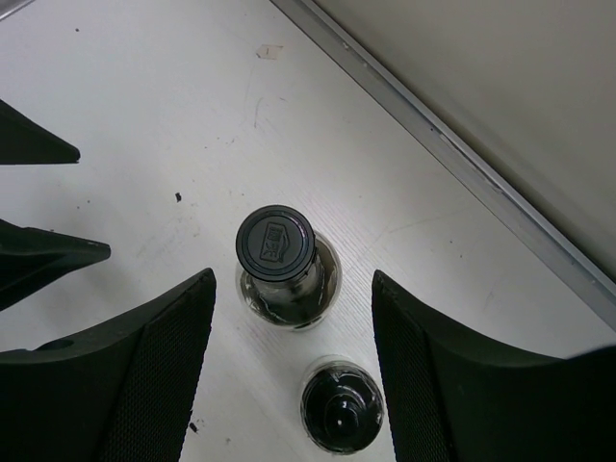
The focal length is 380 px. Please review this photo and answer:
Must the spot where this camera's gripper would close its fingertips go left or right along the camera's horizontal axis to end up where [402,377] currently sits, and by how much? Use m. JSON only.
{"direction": "right", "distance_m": 0.032}

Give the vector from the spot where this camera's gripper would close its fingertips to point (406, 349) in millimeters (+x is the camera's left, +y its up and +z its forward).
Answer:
(-32, -13, -53)

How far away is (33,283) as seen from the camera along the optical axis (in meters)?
0.24

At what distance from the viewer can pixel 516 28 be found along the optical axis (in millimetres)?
315

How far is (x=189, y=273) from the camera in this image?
39.5 centimetres

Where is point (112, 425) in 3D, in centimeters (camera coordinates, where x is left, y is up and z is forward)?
(3.8, -3.7, 7.2)

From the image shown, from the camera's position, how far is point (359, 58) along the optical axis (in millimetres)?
481

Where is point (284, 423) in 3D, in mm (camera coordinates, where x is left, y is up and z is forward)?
(23, -178, 357)

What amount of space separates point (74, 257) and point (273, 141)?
25.2 centimetres

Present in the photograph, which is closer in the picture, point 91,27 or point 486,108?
point 486,108

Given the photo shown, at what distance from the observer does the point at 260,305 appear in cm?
22.1

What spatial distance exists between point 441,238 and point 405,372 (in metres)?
0.33

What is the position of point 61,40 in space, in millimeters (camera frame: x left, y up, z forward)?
(314, 249, 473)

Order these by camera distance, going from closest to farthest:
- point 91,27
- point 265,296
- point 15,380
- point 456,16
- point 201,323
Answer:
point 15,380, point 201,323, point 265,296, point 456,16, point 91,27

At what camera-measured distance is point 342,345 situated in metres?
0.38

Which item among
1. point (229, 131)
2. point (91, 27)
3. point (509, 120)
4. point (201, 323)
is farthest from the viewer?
point (91, 27)

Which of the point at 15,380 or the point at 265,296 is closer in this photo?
the point at 15,380

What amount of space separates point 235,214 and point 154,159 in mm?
117

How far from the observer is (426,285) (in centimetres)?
38.9

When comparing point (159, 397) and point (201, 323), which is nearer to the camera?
point (159, 397)

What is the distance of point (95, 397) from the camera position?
0.217 feet

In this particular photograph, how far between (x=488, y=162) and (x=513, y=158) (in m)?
0.04

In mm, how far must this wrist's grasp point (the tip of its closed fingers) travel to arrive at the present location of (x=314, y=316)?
82

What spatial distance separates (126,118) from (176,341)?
1.367 ft

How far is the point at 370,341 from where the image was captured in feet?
1.23

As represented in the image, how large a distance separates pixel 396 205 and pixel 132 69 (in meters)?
0.36

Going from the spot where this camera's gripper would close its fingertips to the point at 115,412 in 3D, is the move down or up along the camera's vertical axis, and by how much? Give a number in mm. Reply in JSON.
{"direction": "down", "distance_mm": 18}
